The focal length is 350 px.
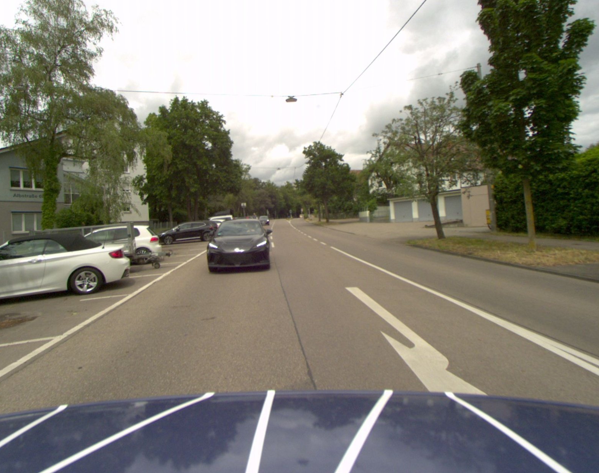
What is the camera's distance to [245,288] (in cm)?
813

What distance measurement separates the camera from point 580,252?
36.5 ft

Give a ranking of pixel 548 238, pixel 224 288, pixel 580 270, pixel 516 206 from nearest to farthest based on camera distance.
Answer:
pixel 224 288 → pixel 580 270 → pixel 548 238 → pixel 516 206

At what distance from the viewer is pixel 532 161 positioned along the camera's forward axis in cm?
981

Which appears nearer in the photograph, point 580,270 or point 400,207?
point 580,270

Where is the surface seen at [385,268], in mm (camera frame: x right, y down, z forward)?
(2464, 925, 10553)

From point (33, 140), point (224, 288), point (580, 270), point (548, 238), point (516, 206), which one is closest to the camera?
point (224, 288)

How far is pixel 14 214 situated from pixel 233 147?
20.5 metres

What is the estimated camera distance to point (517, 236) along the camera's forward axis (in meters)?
16.2

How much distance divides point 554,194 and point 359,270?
9.45m

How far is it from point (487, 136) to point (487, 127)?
29cm

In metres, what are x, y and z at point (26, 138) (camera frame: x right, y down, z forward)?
(-15.72, -5.61, 18.42)

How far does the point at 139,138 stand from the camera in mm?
23436

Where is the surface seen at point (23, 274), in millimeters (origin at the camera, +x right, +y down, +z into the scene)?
(-5733, 796, 6798)

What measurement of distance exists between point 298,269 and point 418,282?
12.1 ft

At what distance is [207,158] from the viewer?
1381 inches

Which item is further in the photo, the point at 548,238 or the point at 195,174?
the point at 195,174

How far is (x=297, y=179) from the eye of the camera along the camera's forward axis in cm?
4507

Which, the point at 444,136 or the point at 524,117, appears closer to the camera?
the point at 524,117

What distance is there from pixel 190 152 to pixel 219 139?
3394 millimetres

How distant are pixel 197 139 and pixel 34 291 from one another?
29.4m

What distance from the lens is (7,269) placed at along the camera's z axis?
669 centimetres

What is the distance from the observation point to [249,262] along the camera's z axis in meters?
9.33
